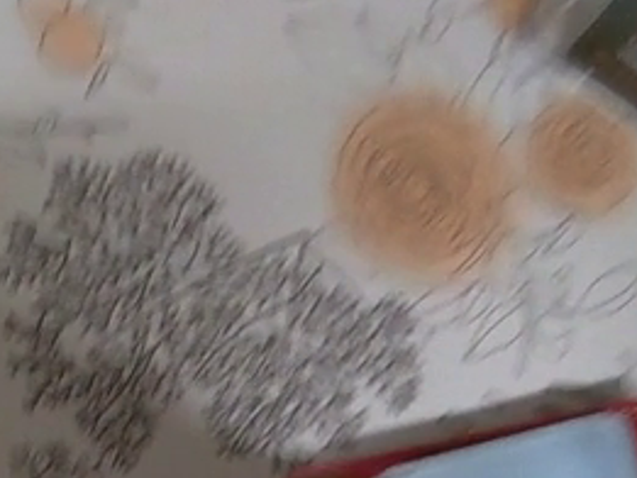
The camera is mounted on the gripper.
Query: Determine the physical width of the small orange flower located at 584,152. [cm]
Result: 2.9 centimetres
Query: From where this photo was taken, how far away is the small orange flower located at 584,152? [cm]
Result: 21.2 centimetres
